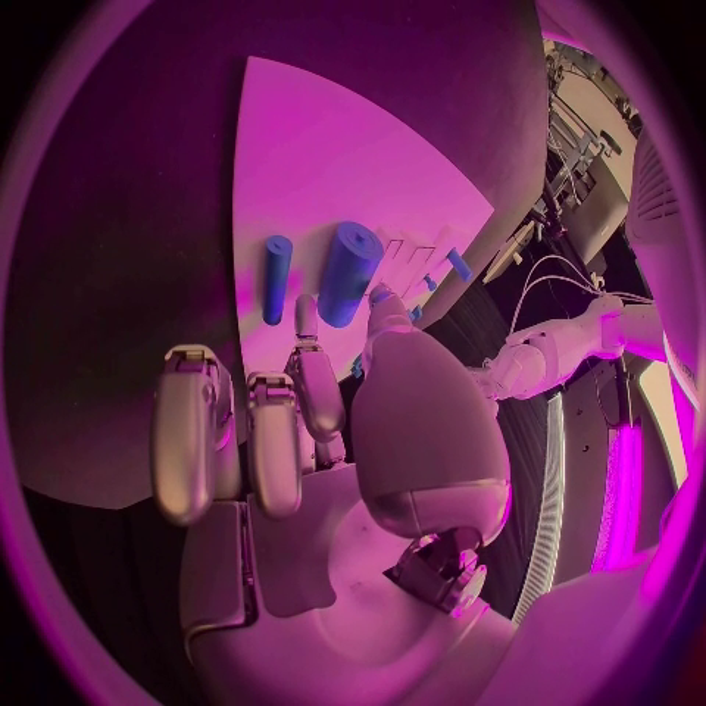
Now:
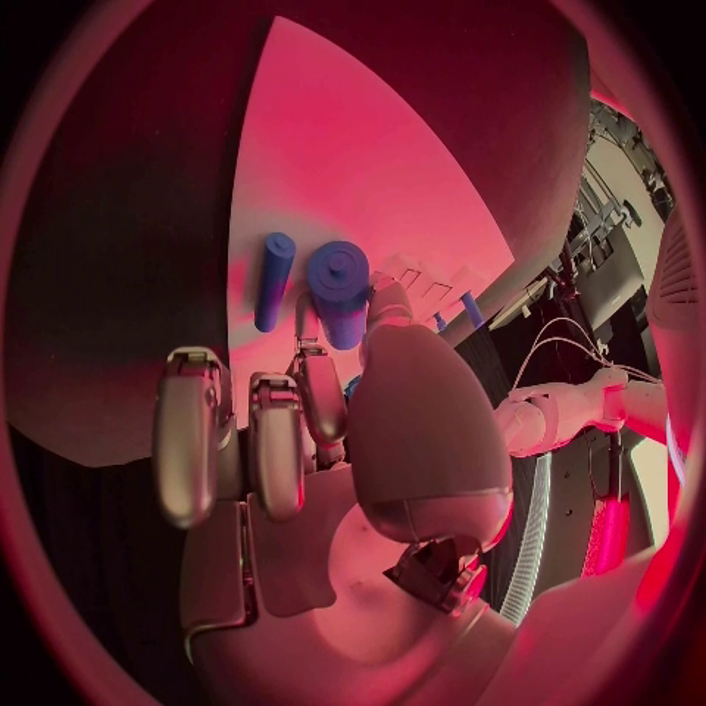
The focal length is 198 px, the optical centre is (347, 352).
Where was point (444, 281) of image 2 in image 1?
[428, 243]
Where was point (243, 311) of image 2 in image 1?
[252, 311]
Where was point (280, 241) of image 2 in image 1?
[278, 242]
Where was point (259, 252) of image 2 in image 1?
[262, 253]
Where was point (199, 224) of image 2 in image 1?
[206, 242]
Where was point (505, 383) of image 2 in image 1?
[506, 331]
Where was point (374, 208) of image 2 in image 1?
[354, 194]
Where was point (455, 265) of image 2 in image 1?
[436, 227]
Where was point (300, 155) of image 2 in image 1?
[287, 165]
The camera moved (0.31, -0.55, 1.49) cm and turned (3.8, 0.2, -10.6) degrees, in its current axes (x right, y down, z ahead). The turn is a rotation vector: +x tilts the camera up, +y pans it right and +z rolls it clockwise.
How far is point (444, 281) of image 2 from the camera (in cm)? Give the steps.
In image 1: (428, 243)
Lens distortion: too large to triangulate
Depth ≈ 16.1 cm
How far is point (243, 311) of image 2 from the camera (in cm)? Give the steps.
In image 1: (252, 311)
Lens distortion: too large to triangulate
Depth ≈ 11.1 cm
